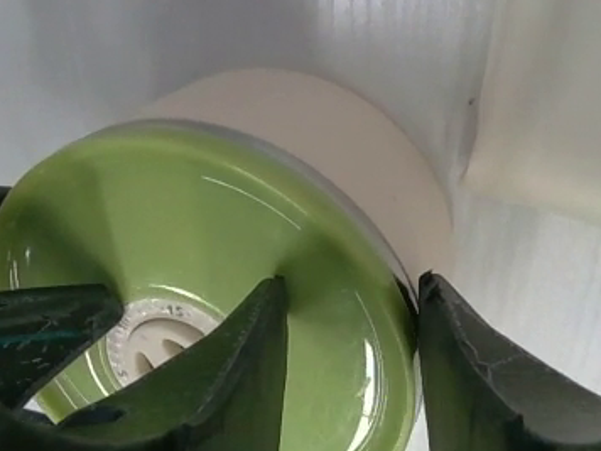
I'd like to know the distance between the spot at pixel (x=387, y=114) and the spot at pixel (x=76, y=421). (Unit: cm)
14.1cm

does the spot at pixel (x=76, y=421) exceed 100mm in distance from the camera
No

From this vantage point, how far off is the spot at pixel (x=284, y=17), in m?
0.191m

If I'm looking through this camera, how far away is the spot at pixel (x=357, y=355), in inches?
5.9in

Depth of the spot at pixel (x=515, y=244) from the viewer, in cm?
19.8cm

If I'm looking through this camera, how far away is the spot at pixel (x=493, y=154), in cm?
17.9cm

